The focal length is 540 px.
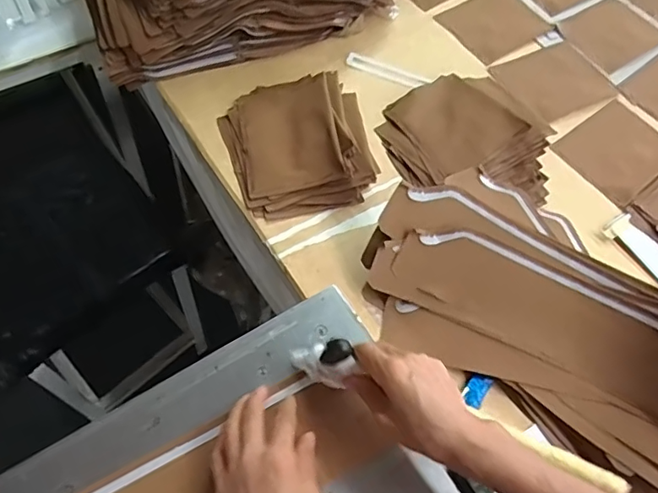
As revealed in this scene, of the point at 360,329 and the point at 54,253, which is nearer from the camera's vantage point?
the point at 360,329

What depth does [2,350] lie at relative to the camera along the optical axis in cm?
81.5

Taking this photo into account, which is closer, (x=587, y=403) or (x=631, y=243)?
(x=587, y=403)

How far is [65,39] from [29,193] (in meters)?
0.30

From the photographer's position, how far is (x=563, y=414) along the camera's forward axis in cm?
64.6

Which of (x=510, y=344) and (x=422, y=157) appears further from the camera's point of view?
(x=422, y=157)

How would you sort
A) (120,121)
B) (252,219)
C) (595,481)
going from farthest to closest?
(120,121) > (252,219) > (595,481)

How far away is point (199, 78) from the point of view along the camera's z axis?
87.5 cm

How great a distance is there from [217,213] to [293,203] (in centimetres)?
20.5

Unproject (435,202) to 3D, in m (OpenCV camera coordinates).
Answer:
(0.132, -0.056, 0.684)

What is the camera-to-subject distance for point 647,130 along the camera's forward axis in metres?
0.95

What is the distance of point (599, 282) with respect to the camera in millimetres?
653

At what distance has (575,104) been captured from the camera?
0.95 m

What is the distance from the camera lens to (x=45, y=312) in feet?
2.77

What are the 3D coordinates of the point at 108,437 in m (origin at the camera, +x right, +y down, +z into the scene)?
(-0.202, 0.175, 0.482)

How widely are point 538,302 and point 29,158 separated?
157.1 centimetres

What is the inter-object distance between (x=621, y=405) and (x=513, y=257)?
203 millimetres

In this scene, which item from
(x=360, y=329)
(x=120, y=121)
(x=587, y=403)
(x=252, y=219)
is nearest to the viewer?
(x=360, y=329)

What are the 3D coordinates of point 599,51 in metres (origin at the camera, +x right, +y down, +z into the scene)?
(0.534, -0.386, 1.103)

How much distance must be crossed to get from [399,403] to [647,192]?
0.64 metres

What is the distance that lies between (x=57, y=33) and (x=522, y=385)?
993 mm

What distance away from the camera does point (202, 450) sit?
48.3 cm

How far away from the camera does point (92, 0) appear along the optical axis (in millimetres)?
923
